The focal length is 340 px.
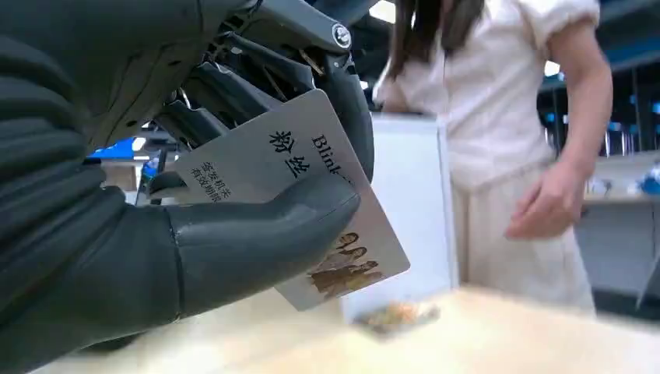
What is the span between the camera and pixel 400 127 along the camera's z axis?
1.487ft
